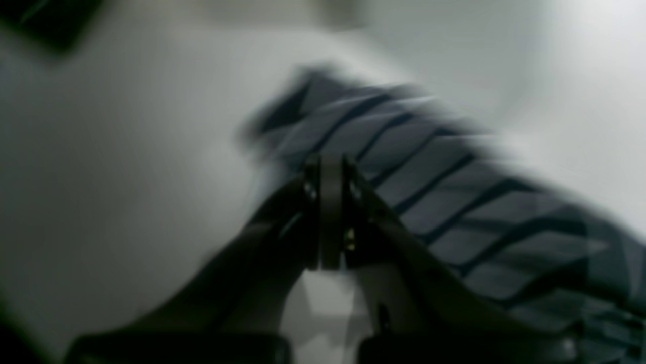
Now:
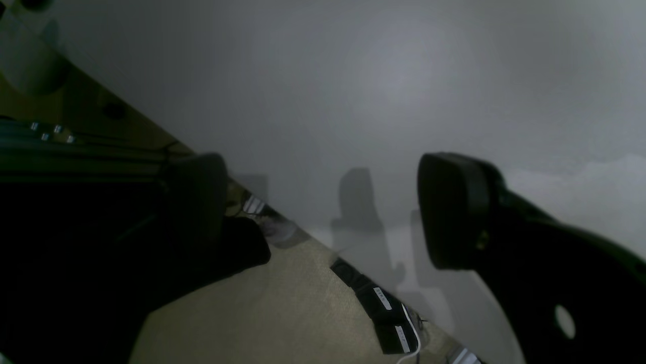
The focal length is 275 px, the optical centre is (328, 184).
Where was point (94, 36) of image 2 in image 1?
out of view
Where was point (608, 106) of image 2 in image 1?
[305, 311]
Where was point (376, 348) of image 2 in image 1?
out of view
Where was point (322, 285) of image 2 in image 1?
out of view
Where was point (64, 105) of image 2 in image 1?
out of view
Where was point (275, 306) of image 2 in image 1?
out of view
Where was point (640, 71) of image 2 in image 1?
[323, 283]
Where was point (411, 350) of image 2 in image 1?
out of view
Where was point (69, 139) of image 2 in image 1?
out of view
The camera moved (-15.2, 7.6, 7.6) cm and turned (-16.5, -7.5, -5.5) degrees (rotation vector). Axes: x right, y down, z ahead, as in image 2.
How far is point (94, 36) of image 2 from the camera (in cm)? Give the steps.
Match in image 1: out of view, so can't triangulate
Depth: about 28.2 cm
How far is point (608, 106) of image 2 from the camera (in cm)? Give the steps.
Match in image 1: (305, 311)
Lens distortion: small
Corrected for the turn = (305, 311) rotated by (16.5, 7.5, 5.5) degrees = (334, 223)
Shift in x = 334 - 608 = -274 px
Pixels from centre = 334 - 328 = 6 px
Depth = (focal length * move right - pixels from centre * move ahead) / shift = (275 * (-15.2) - 6 * 7.6) / (-274) = (-4180 - 45.6) / (-274) = -4225.6 / (-274) = 15.4 cm
